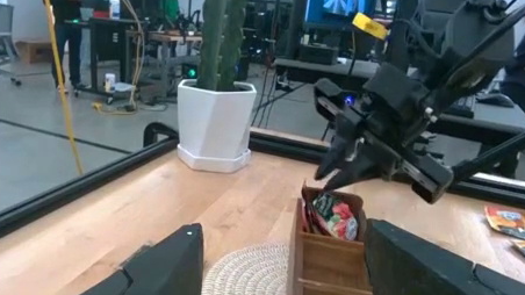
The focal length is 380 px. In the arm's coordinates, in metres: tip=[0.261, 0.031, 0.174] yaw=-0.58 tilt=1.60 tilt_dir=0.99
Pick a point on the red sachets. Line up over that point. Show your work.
Red sachets: at (335, 218)
Spot straight below the gripper: below the image
Offset right in the image ≈ 0.097 m
Offset up in the image ≈ 0.255 m
Image right, in the arm's axes = (cos(yaw), sin(yaw)) = (cos(-0.58), sin(-0.58)) = (0.836, -0.548)
Image up, in the arm's axes = (-sin(yaw), cos(yaw)) = (0.548, 0.836)
Move = offset right * image right + offset up * image up = 0.097 * (0.836, -0.548) + 0.255 * (0.548, 0.836) = (0.221, 0.160) m
Goal = tip + move = (0.261, 0.031) + (0.221, 0.160) = (0.482, 0.191) m
Length of the move = sqrt(0.221^2 + 0.160^2) = 0.273 m
Lined up before moving (within 0.02 m)? 0.273 >= 0.02, so no
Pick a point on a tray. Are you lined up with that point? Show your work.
Tray: at (336, 290)
Spot straight below the gripper: below the image
Offset right in the image ≈ 0.075 m
Offset up in the image ≈ 0.145 m
Image right, in the arm's axes = (cos(yaw), sin(yaw)) = (cos(-0.58), sin(-0.58)) = (0.836, -0.548)
Image up, in the arm's axes = (-sin(yaw), cos(yaw)) = (0.548, 0.836)
Move = offset right * image right + offset up * image up = 0.075 * (0.836, -0.548) + 0.145 * (0.548, 0.836) = (0.142, 0.080) m
Goal = tip + move = (0.261, 0.031) + (0.142, 0.080) = (0.403, 0.111) m
Length of the move = sqrt(0.142^2 + 0.080^2) = 0.163 m
Lined up (within 0.02 m)? 0.163 >= 0.02, so no
